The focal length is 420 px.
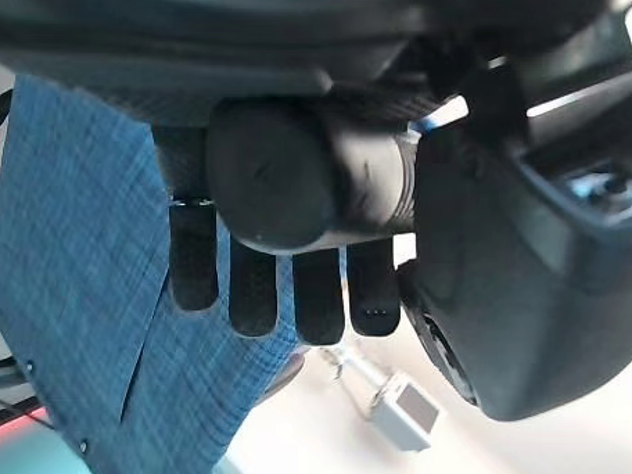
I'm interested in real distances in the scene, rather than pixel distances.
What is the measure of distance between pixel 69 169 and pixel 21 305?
8.62 inches

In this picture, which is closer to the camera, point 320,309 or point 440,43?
point 440,43

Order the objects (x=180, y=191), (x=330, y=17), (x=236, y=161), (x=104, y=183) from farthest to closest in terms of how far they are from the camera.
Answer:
(x=104, y=183)
(x=180, y=191)
(x=236, y=161)
(x=330, y=17)

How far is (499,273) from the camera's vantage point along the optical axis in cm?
6.7

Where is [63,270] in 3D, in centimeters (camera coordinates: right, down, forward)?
(-23.0, 3.1, 36.9)

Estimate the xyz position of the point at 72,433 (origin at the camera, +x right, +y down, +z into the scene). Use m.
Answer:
(-0.249, 0.201, 0.404)

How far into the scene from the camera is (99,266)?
327 millimetres

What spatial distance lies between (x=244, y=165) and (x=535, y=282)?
1.97 inches

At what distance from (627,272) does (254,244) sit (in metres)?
0.06

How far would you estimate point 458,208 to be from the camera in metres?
0.07

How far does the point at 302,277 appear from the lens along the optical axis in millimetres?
148

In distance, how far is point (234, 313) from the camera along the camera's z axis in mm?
137

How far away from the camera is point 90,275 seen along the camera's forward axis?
339 millimetres

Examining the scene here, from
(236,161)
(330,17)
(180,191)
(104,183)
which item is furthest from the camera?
(104,183)

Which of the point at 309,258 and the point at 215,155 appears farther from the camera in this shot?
the point at 309,258

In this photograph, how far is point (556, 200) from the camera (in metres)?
0.06

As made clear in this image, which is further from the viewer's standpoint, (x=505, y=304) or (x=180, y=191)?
(x=180, y=191)

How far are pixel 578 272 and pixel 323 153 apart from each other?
40mm

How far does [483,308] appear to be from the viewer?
73mm

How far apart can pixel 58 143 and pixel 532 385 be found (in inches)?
14.98

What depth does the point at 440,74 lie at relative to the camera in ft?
0.21

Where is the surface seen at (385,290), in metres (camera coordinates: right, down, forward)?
(0.024, 0.019, 0.147)
